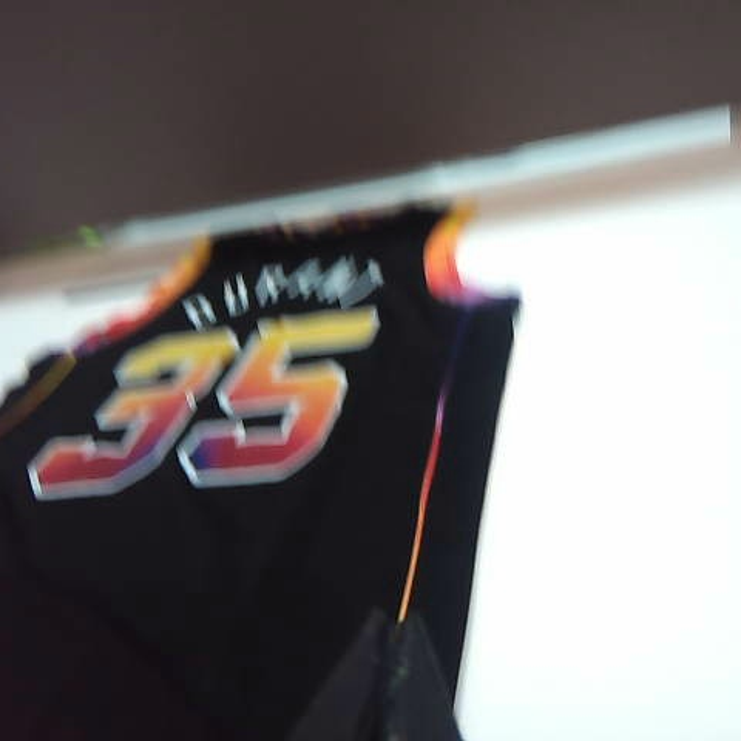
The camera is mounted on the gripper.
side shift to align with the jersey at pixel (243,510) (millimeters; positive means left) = 118
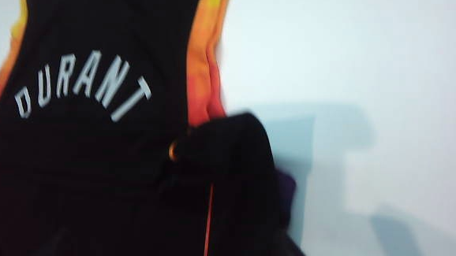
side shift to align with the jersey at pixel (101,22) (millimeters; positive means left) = 100
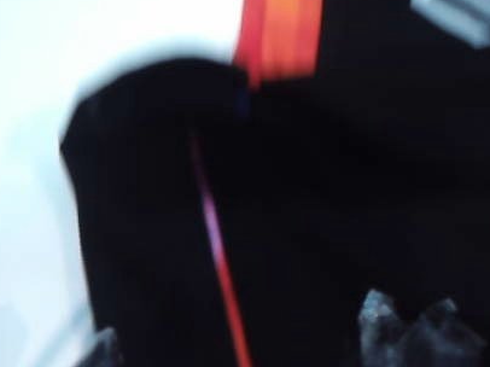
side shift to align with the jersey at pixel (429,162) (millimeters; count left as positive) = -54
